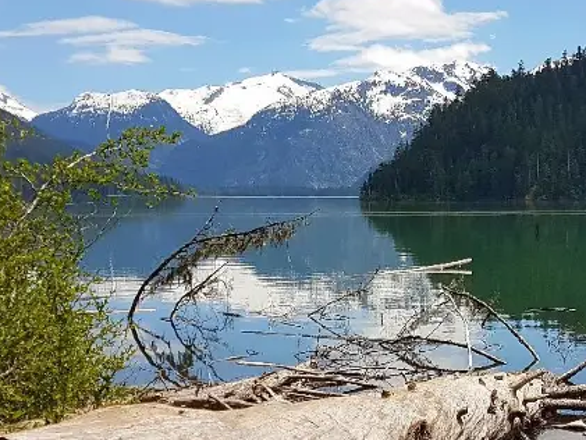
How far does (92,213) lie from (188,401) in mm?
4535

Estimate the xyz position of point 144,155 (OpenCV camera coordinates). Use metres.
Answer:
(-2.11, -0.92, 12.91)

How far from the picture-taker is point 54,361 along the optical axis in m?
9.33

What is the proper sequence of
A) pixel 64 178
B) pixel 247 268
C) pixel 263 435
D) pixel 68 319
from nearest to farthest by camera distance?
pixel 263 435
pixel 68 319
pixel 64 178
pixel 247 268

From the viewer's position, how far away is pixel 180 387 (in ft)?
44.4

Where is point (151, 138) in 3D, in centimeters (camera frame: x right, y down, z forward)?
(-207, -120, 1330)

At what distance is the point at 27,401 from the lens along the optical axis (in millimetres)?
8761

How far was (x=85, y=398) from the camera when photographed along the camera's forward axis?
10.1 metres

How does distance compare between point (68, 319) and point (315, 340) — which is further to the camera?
point (315, 340)

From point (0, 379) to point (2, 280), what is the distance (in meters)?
0.99

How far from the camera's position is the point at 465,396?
32.1ft

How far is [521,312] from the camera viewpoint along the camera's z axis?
25.3 metres

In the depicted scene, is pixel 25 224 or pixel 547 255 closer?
pixel 25 224

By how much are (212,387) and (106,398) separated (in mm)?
1440

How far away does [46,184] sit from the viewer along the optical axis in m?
12.5

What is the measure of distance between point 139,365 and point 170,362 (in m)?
0.88

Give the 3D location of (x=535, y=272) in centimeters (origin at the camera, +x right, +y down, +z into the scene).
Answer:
(1068, 229, 3742)

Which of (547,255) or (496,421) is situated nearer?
(496,421)

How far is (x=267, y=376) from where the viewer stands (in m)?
13.0

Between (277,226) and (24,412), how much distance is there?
8308 millimetres

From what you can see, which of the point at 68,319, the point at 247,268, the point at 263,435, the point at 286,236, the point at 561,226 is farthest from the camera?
the point at 561,226

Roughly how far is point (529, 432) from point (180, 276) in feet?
25.2

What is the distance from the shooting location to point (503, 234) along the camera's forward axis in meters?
64.9
